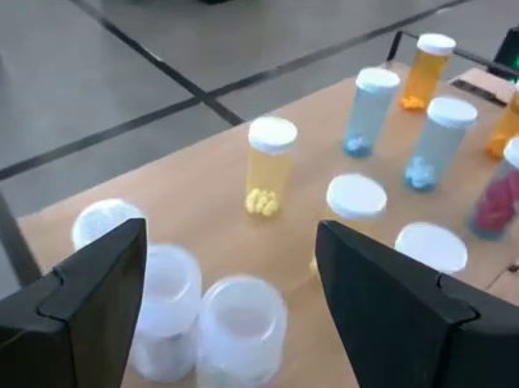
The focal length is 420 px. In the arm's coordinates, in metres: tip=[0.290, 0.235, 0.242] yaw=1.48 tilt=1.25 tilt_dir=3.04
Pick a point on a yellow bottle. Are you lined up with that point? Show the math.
Yellow bottle: at (270, 167)
Where the gripper would land if it went straight down: (229, 334)
Gap right in the picture ≈ 0.030 m
Gap up in the picture ≈ 0.111 m
Picture right, in the arm's axes = (cos(yaw), sin(yaw)) = (cos(1.48), sin(1.48)) = (0.091, 0.996)
Picture up, in the arm's axes = (-sin(yaw), cos(yaw)) = (-0.996, 0.091)
Move = gap right × picture right + gap up × picture up = 0.030 × (0.091, 0.996) + 0.111 × (-0.996, 0.091) = (-0.108, 0.040) m
New position = tip + move = (0.290, 0.235) + (-0.108, 0.040) = (0.182, 0.275) m
Distance to move = √((-0.108)² + 0.040²) = 0.115 m
Lined up (within 0.02 m)? 0.115 ≥ 0.02, so no
